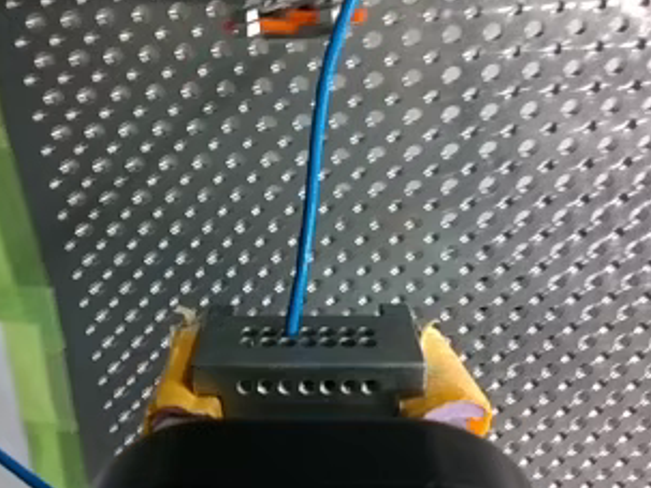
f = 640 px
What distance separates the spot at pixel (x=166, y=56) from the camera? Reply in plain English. 34.8 cm, roughly.
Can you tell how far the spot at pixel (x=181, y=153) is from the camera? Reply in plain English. Roughly 36.9 cm.
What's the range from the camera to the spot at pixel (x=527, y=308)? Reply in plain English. I'd estimate 39.0 cm.
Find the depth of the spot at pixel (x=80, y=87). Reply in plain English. Depth: 35.8 cm.
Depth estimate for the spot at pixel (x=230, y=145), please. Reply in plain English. Roughly 36.5 cm.
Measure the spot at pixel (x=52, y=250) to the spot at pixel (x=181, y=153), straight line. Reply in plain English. Close to 10.9 cm.
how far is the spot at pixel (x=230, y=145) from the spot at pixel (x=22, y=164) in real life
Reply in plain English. Estimated: 12.7 cm.
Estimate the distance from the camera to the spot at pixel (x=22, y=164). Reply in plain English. Maybe 37.9 cm.
